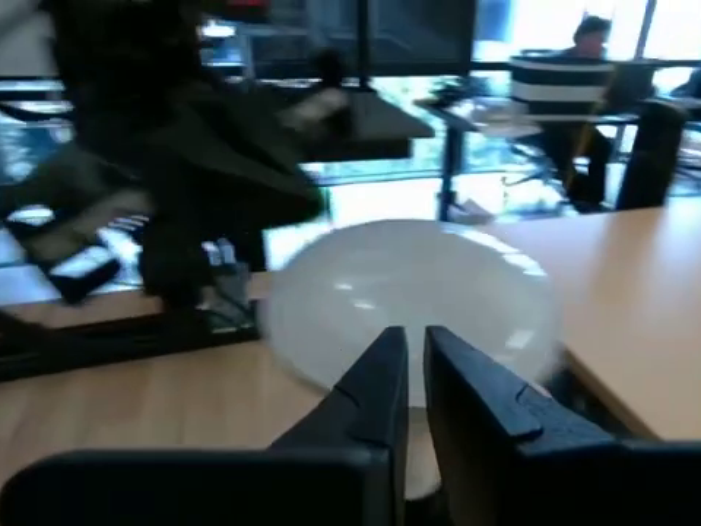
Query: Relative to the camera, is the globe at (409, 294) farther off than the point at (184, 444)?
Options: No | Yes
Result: No
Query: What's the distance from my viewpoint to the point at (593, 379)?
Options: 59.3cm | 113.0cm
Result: 59.3cm
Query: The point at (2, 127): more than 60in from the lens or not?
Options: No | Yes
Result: Yes
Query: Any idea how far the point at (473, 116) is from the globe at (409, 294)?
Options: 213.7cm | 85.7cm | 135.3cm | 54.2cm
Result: 213.7cm
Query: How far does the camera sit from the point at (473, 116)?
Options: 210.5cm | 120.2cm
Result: 210.5cm
